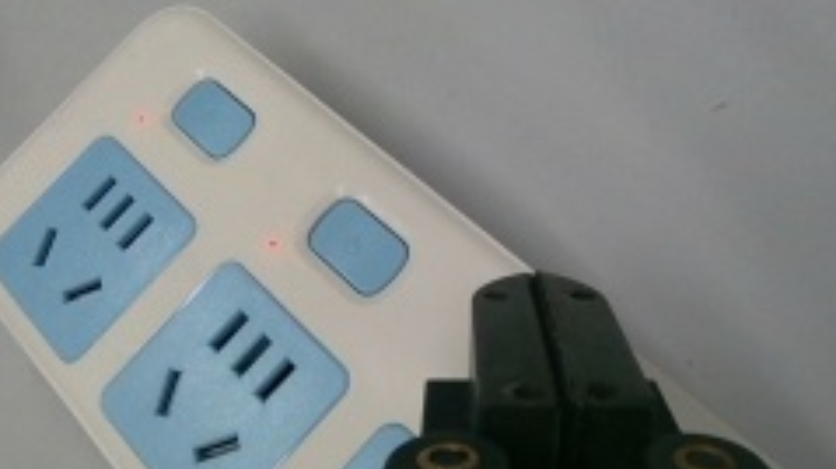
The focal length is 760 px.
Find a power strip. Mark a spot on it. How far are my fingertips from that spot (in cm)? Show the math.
Where the fingertips would meet: pixel (513, 324), depth ~ 11.2 cm
Power strip: pixel (222, 267), depth ~ 13.3 cm
Ahead = object depth - fingertip depth = 13.3 - 11.2 = 2.1 cm
Right of the fingertips ~ -4.9 cm
Down from the fingertips ~ -0.9 cm
Straight-line distance = sqrt(ahead**2 + right**2 + down**2) = sqrt(2.1**2 + (-4.9)**2 + (-0.9)**2) = 5.4 cm
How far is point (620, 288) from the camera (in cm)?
14.4
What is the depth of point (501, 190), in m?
0.157
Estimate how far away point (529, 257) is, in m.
0.150
